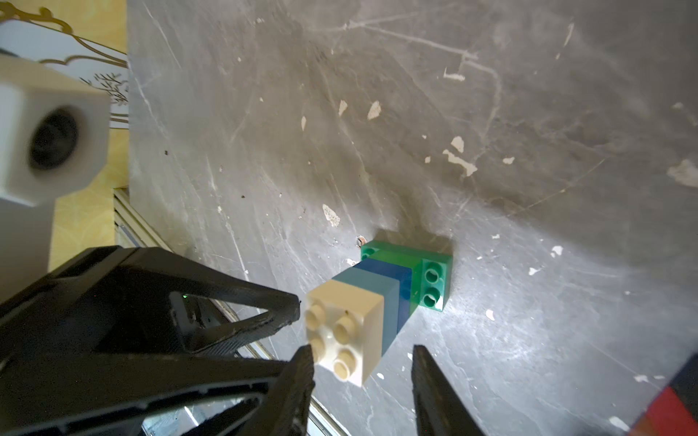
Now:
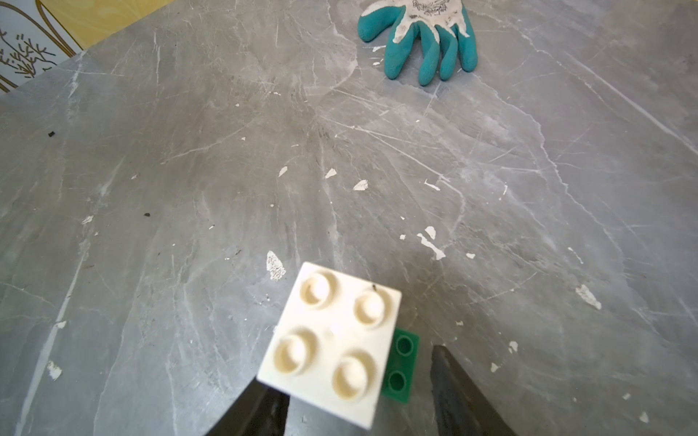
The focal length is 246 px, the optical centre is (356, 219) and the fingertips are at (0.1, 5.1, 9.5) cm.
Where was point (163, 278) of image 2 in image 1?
[273, 238]
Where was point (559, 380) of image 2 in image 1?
[611, 277]
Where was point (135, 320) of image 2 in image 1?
[274, 265]
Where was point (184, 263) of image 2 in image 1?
[279, 226]
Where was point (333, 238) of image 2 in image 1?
[365, 180]
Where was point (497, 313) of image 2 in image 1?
[539, 220]
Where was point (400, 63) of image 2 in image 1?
out of view
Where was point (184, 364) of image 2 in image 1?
[308, 286]
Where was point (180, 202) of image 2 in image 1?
[254, 181]
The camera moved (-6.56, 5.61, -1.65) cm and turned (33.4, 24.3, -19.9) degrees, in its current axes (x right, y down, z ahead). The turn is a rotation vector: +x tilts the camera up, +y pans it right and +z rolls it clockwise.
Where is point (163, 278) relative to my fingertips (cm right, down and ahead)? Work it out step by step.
Match in image 1: (273, 238)
Lens distortion: small
Without the rotation = (273, 238) rotated by (-33.4, -24.3, 19.9) degrees = (42, 367)
Parallax in x = 42 − 163 = -121 px
Pixels from centre = 42 − 356 = -314 px
Depth = (focal length × move right − pixels from centre × move ahead) ÷ parallax = (246 × (-6.56) − (-314) × (-1.65)) ÷ (-121) = (-1613.76 − 518.1) ÷ (-121) = -2131.86 ÷ (-121) = 17.6 cm
Right of the camera ≈ -13.9 cm
Down from the camera ≈ 3.9 cm
From the fingertips = (right, down, depth) − fingertips = (-13.9, 3.9, 17.6) − (0.1, 5.1, 9.5) = (-14.0, -1.2, 8.1) cm
If I closed now, would that point be between the fingertips? no
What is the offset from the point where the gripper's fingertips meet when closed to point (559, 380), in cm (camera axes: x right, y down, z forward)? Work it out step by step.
Match in image 1: (611, 277)
Lens distortion: small
Without the rotation = (611, 277) rotated by (-33.4, -24.3, 19.9) degrees = (455, 512)
Parallax in y = 512 − 380 = 132 px
Pixels from centre = 512 − 219 = 293 px
Depth = (focal length × move down − pixels from centre × move ahead) ÷ parallax = (246 × 5.61 − 293 × (-1.65)) ÷ 132 = (1380.06 − (-483.45)) ÷ 132 = 1863.51 ÷ 132 = 14.1 cm
Right of the camera ≈ 11.6 cm
Down from the camera ≈ 8.7 cm
From the fingertips = (right, down, depth) − fingertips = (11.6, 8.7, 14.1) − (0.1, 5.1, 9.5) = (11.5, 3.6, 4.6) cm
If I closed now, would that point be between the fingertips? no
